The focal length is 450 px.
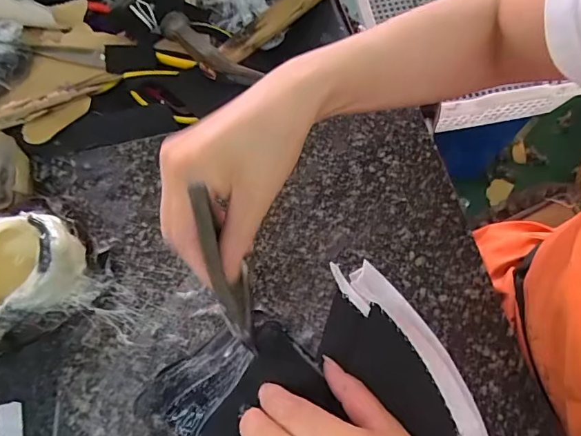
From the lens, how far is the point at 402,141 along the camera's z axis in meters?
0.41

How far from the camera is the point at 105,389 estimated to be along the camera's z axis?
13.91 inches

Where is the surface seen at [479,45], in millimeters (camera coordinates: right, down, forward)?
(139, -126, 316)

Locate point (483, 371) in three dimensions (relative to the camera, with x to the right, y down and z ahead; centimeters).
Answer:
(14.8, 11.7, 33.8)

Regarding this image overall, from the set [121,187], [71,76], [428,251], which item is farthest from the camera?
[71,76]

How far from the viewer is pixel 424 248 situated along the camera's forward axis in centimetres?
37.5

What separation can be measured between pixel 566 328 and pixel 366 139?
0.758 feet

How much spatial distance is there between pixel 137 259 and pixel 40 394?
12.3 cm

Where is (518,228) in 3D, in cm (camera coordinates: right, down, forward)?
(26.3, 1.2, 50.0)

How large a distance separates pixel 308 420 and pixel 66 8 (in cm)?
45.3

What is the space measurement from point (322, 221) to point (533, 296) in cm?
18.2

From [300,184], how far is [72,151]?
8.34 inches

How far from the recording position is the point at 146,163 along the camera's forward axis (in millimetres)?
418

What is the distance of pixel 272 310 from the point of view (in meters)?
0.36

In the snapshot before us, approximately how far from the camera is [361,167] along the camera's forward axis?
40.5 centimetres

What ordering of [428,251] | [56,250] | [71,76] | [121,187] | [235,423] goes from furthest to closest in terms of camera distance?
[71,76] → [121,187] → [428,251] → [56,250] → [235,423]

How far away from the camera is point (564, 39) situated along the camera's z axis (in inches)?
9.07

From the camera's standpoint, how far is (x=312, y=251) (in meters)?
0.38

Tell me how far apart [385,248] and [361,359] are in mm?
104

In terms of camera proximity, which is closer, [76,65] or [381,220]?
[381,220]

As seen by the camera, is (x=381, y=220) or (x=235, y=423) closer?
(x=235, y=423)

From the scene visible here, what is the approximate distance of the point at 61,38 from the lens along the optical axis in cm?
47.0
